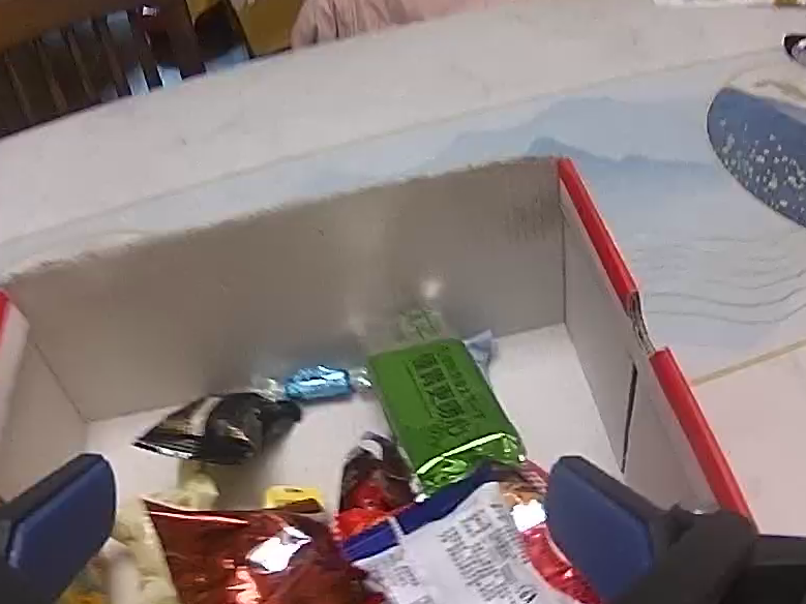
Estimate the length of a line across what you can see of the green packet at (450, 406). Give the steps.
Actual size ≈ 4.4 cm
Edge pixels: (393, 430), (491, 390)
Size in pixels = sqrt((491 - 393)^2 + (430 - 390)^2) = 106 px
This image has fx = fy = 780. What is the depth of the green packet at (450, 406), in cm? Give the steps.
Depth = focal length * actual size / size in pixels = 780 * 4.4 / 106 = 32.4 cm
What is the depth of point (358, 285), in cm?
37.3
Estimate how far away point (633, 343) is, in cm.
26.8
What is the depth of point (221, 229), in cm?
34.8
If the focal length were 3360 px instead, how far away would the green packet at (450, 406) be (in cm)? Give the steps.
Depth = focal length * actual size / size in pixels = 3360 * 4.4 / 106 = 139.5 cm
